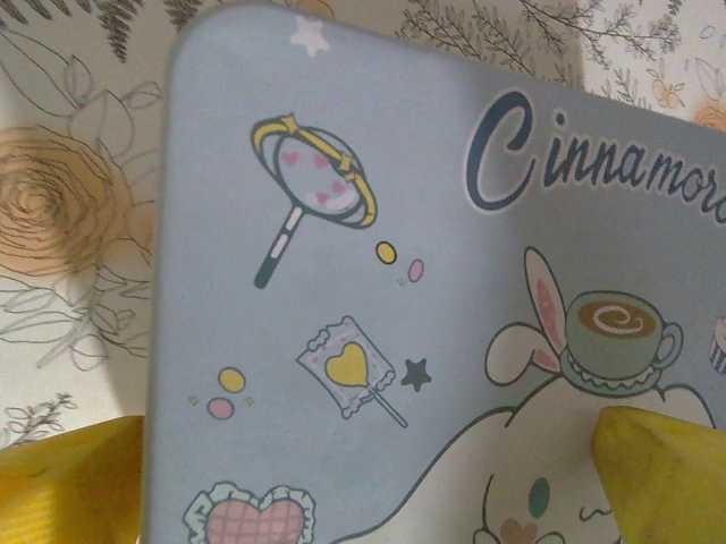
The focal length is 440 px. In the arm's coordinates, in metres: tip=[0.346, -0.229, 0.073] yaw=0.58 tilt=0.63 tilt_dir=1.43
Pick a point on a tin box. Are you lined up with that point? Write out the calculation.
Tin box: pixel (374, 170)
Spot straight below the gripper: (375, 434)
Error right in the image ≈ -0.009 m
Error up in the image ≈ 0.050 m
Image right, in the arm's axes = (cos(yaw), sin(yaw)) = (cos(0.58), sin(0.58)) = (0.836, 0.548)
Image up, in the arm's axes = (-sin(yaw), cos(yaw)) = (-0.548, 0.836)
Move = error right × image right + error up × image up = -0.009 × (0.836, 0.548) + 0.050 × (-0.548, 0.836) = (-0.035, 0.037) m
Target = tip + move = (0.346, -0.229) + (-0.035, 0.037) = (0.311, -0.192) m
Length of the move = √((-0.035)² + 0.037²) = 0.051 m
Lined up (within 0.02 m)? 0.051 ≥ 0.02, so no
